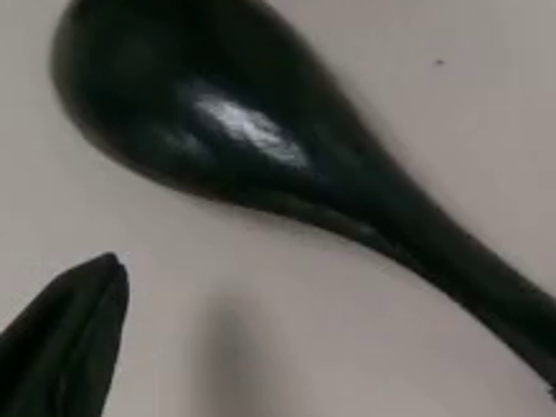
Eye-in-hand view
distance from camera to the spoon at (344, 166), in mm?

142

Between the surface at (498, 263) and the surface at (36, 166), which is further from where the shot was taken?

surface at (36, 166)

Checking: how far is the spoon at (344, 166) from the surface at (201, 136), in mm?

26

What's the z-distance of the surface at (371, 413) from the camera, in mm?

159

If you measured from the camera, would the surface at (201, 136) or the surface at (49, 344) be closer?

surface at (49, 344)

The surface at (153, 186) — depth, in mm?

171

Let me know the depth of the surface at (506, 97). Measure in mm.

167

